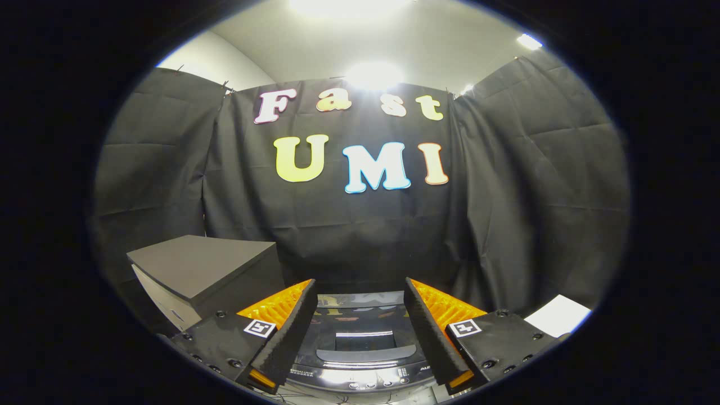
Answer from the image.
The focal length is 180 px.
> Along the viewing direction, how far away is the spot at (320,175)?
0.740 m
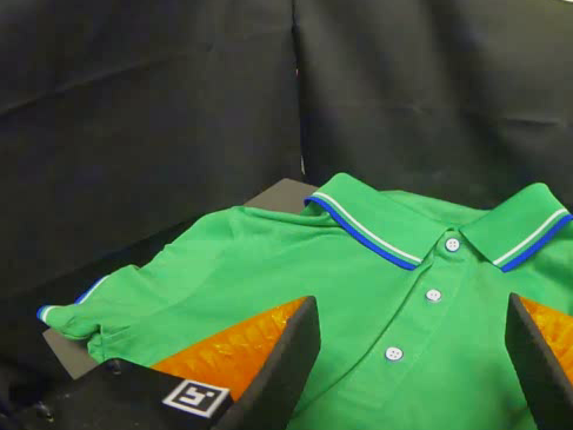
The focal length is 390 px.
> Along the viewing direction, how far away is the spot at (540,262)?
0.201 m
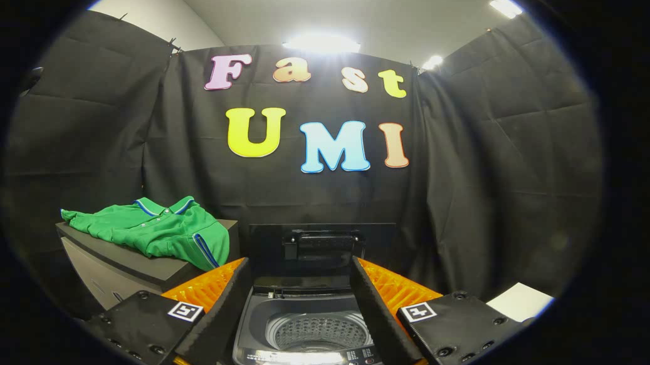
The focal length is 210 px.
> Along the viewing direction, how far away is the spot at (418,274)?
0.940 m
